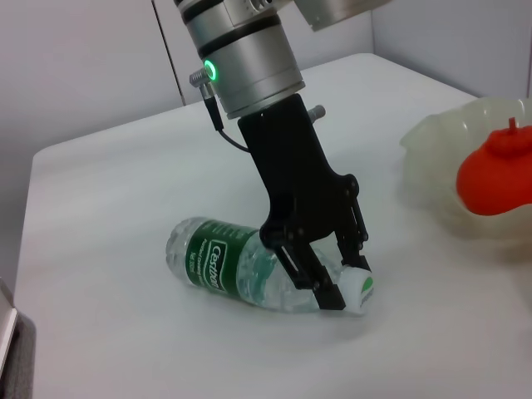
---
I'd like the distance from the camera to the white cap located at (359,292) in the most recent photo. 14.4 inches
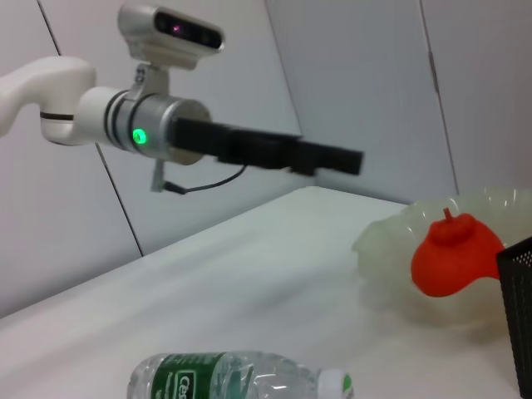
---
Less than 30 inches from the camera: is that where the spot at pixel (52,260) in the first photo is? yep
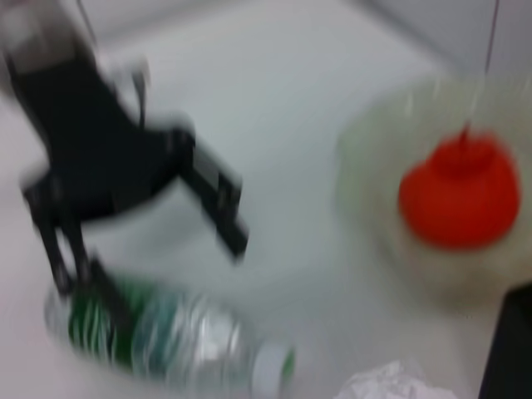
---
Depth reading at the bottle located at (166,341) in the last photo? 12.8 inches
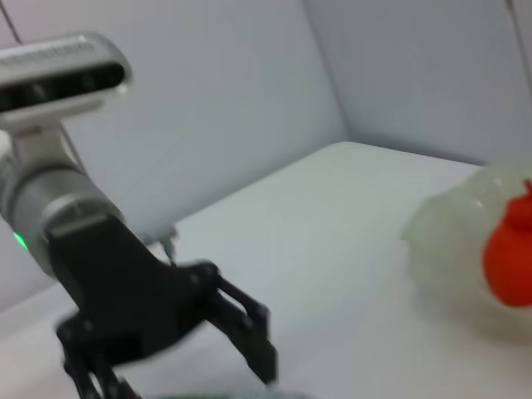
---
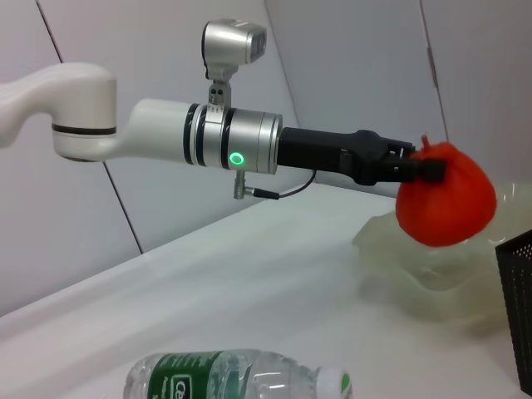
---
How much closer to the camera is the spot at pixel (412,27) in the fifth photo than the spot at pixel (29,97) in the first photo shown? 8.0 inches
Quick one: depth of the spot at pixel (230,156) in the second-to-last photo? 37.3 inches
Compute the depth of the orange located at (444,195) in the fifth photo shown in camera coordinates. 16.3 inches
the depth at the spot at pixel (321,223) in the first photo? 13.4 inches
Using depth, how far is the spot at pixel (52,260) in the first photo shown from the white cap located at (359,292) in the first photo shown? 13.4 inches
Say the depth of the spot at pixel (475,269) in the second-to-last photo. 20.6 inches
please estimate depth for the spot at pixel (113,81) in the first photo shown 32.6 inches
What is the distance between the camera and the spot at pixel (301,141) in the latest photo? 17.4 inches
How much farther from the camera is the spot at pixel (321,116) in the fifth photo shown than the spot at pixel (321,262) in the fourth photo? 8.8 inches
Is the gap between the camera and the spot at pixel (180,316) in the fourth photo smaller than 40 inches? yep
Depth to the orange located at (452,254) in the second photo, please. 17.7 inches
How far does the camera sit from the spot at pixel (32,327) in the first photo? 17.9 inches
